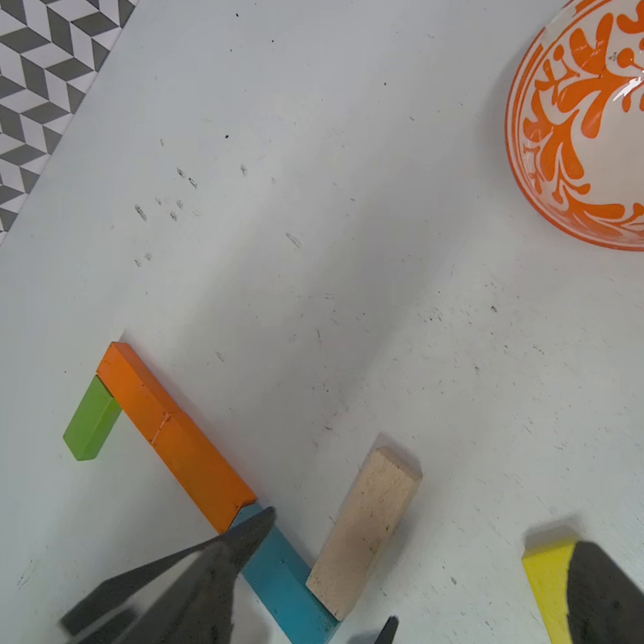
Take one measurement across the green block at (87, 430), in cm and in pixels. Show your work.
Actual size ≈ 5.8 cm
Edges: (74, 456), (109, 391)
Apparent size = √((109 − 74)² + (456 − 391)²) = 74 px
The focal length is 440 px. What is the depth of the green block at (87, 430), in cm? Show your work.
Distance from the camera = focal length × actual size ÷ apparent size = 440 × 5.8 ÷ 74 = 34.5 cm
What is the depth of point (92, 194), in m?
0.411
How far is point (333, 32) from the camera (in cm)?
31.7
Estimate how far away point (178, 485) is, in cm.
31.9
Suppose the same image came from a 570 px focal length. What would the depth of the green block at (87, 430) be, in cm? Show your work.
Distance from the camera = focal length × actual size ÷ apparent size = 570 × 5.8 ÷ 74 = 44.7 cm
